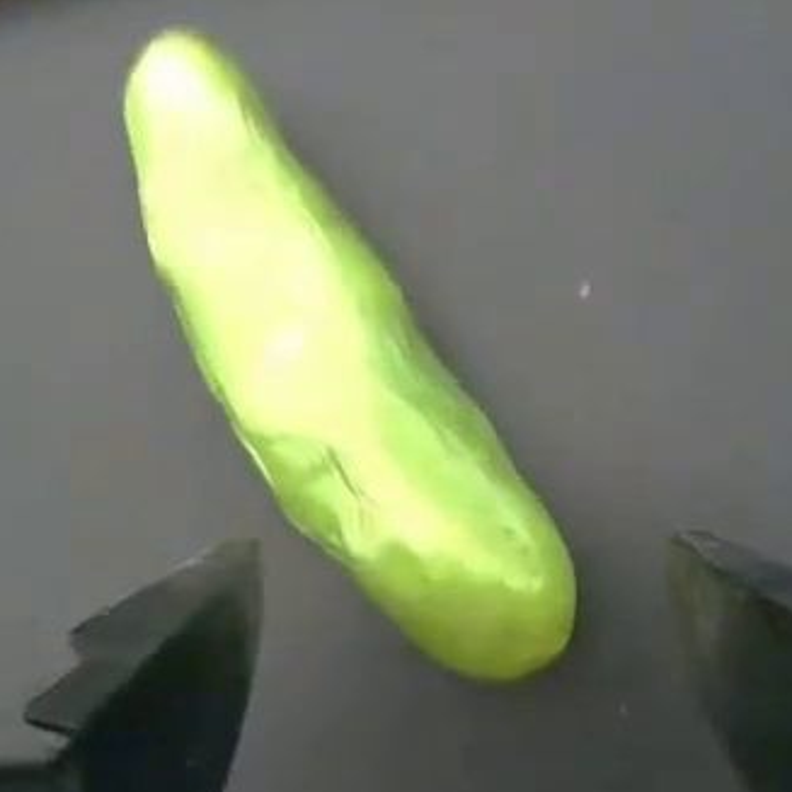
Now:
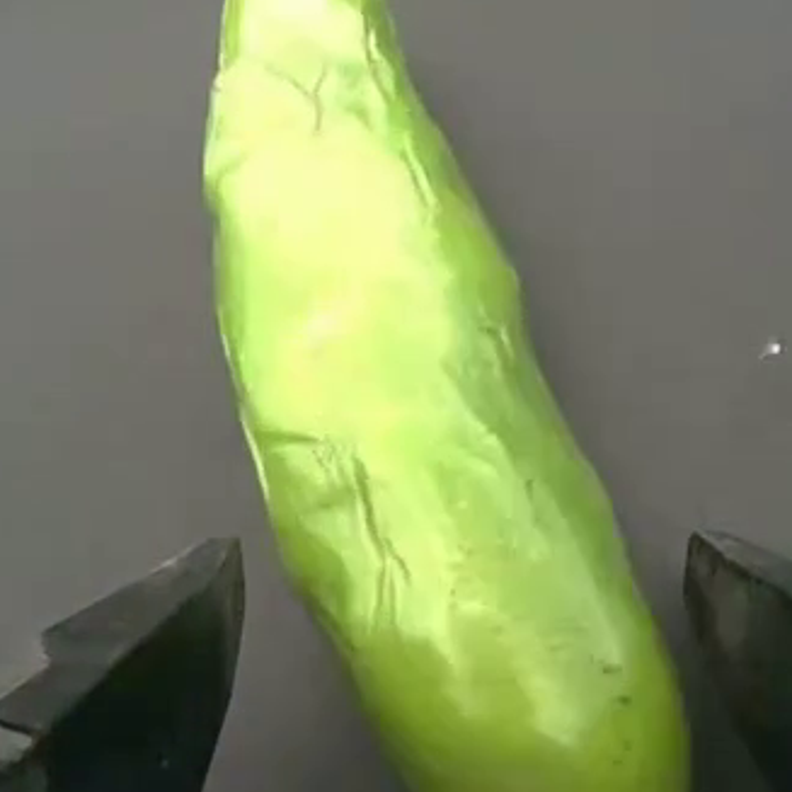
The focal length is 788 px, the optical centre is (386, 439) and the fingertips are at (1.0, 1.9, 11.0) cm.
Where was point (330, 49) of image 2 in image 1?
[223, 146]
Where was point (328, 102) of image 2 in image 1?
[231, 187]
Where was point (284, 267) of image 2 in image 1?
[238, 317]
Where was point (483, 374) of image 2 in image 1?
[391, 363]
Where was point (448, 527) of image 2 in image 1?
[400, 473]
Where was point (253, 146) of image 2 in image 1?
[185, 230]
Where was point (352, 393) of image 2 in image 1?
[310, 397]
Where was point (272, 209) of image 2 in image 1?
[216, 275]
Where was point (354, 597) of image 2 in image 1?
[348, 530]
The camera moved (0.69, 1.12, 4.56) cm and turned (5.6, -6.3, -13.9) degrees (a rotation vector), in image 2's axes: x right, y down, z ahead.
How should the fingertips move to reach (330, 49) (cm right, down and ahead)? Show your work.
In image 1: (223, 146)
Lens distortion: small
Without the rotation = (223, 146) rotated by (-5.6, 6.3, 13.9) degrees = (377, 214)
Parallax in y = 214 − 49 = 165 px
Pixels from centre = 214 − 439 = -225 px
Depth = (focal length × move down − pixels from centre × move ahead) / parallax = (788 × 1.12 − (-225) × 4.56) / 165 = (882.56 − (-1026)) / 165 = 1908.56 / 165 = 11.6 cm
Right of the camera = (x − centre x) × depth / focal length = (330 − 386) × 11.6 / 788 = -0.8 cm
Down from the camera = (y − centre y) × depth / focal length = (49 − 439) × 11.6 / 788 = -5.7 cm
From the fingertips = (right, down, depth) − fingertips = (-0.8, -5.7, 11.6) − (1.0, 1.9, 11.0) = (-1.8, -7.6, 0.6) cm
Between the fingers? no
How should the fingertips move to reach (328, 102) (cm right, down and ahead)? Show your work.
In image 1: (231, 187)
Lens distortion: small
Without the rotation = (231, 187) rotated by (-5.6, 6.3, 13.9) degrees = (375, 253)
Parallax in y = 253 − 102 = 151 px
Pixels from centre = 253 − 439 = -186 px
Depth = (focal length × move down − pixels from centre × move ahead) / parallax = (788 × 1.12 − (-186) × 4.56) / 151 = (882.56 − (-848.16)) / 151 = 1730.72 / 151 = 11.5 cm
Right of the camera = (x − centre x) × depth / focal length = (328 − 386) × 11.5 / 788 = -0.8 cm
Down from the camera = (y − centre y) × depth / focal length = (102 − 439) × 11.5 / 788 = -4.9 cm
From the fingertips = (right, down, depth) − fingertips = (-0.8, -4.9, 11.5) − (1.0, 1.9, 11.0) = (-1.8, -6.8, 0.5) cm
Between the fingers? no
